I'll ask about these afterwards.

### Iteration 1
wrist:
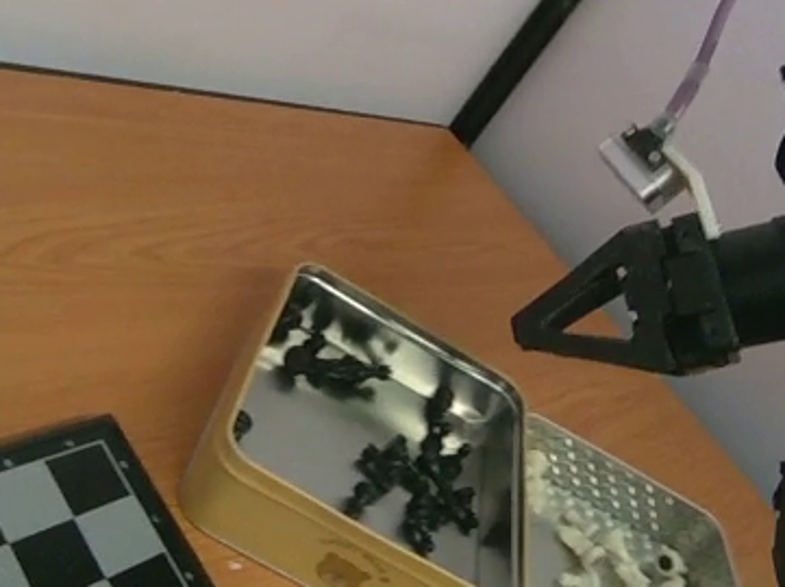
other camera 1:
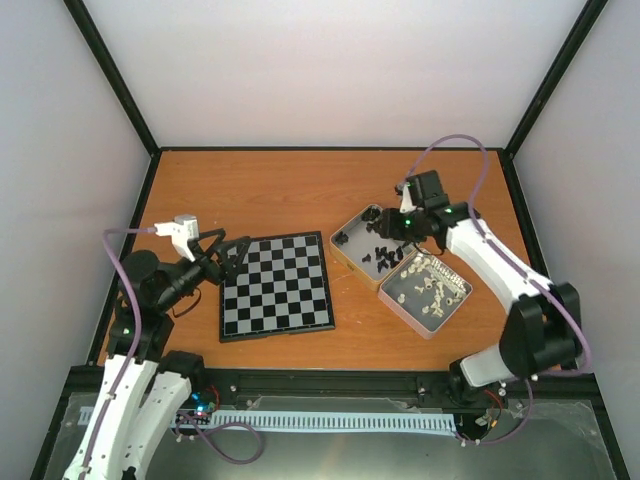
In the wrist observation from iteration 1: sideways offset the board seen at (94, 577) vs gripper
12.3 centimeters to the left

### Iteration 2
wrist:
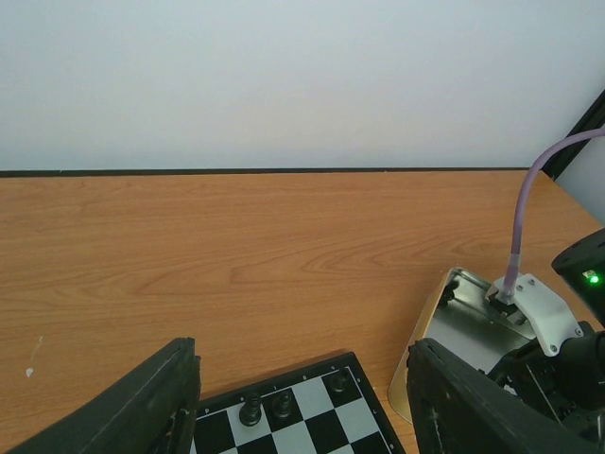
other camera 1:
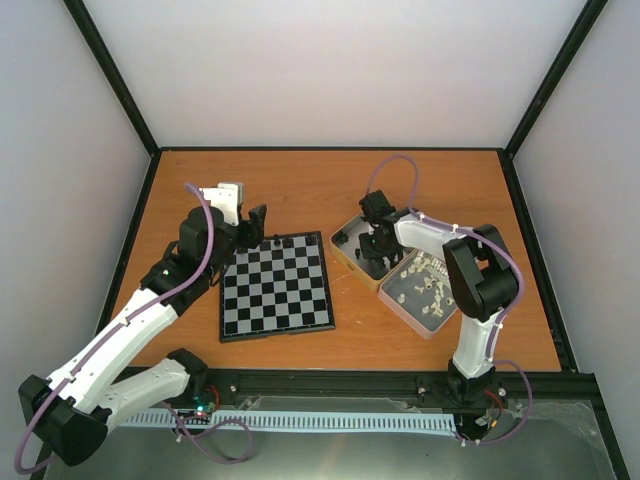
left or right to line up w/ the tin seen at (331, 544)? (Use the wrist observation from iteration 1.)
Left
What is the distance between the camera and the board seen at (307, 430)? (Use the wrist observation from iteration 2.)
32.6 centimeters
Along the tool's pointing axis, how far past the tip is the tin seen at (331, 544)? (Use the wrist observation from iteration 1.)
23.7 centimeters
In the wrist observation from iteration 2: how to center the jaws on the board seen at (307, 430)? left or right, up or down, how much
0.4 centimeters to the right; 22.9 centimeters down
